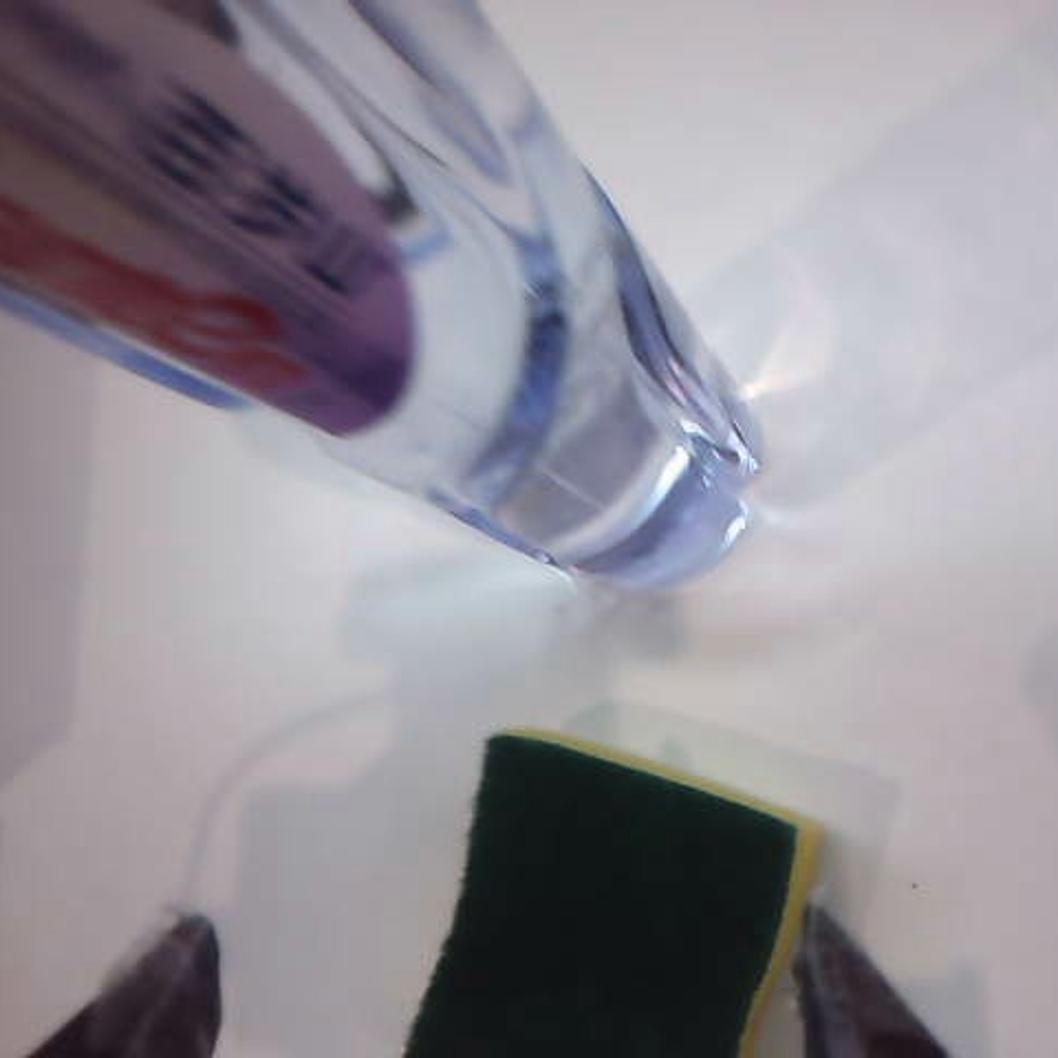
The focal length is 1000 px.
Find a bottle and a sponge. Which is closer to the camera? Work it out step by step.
Bottle: at (318, 210), depth ≈ 9.5 cm
Sponge: at (631, 902), depth ≈ 20.1 cm
Compare the depths: 9.5 < 20.1
Closer to the camera: bottle
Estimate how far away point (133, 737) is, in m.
0.292
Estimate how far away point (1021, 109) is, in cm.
23.4
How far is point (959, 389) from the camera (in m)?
0.227
